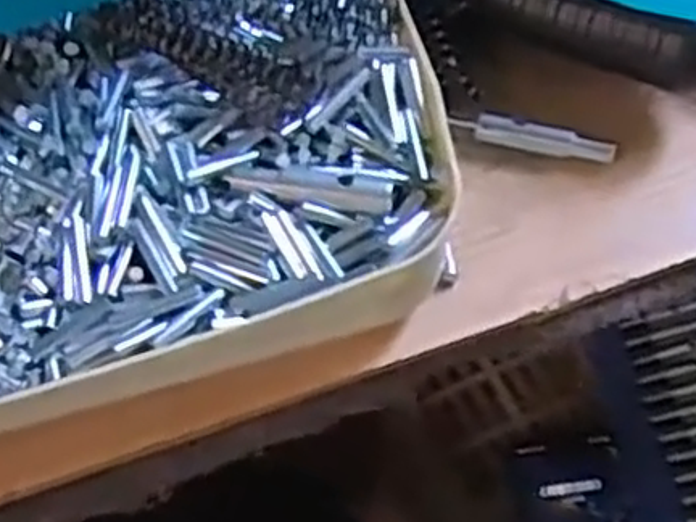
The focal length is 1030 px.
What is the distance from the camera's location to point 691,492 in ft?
1.839

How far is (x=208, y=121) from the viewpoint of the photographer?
0.341 meters

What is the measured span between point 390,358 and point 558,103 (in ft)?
0.423

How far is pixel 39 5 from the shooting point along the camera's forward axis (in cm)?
32.5

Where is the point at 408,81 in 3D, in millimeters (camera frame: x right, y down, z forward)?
(20, -59, 348)

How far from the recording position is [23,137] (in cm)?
33.3

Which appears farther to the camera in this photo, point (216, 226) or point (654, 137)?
point (654, 137)

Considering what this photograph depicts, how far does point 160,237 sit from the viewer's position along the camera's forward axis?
314 millimetres

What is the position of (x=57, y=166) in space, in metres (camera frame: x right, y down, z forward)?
(-0.092, -0.030, 0.326)

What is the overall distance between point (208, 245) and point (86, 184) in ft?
0.144

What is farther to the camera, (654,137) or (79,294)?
(654,137)

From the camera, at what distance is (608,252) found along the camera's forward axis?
362mm

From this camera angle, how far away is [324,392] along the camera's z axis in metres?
0.345

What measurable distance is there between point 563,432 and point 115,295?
421mm

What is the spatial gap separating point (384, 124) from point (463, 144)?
5.7cm

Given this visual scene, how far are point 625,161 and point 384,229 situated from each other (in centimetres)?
11.3

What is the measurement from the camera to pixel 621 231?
0.365 m

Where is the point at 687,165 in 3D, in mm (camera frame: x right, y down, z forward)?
(123, -34, 381)

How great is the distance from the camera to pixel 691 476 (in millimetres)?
566

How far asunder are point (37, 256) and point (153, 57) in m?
0.087
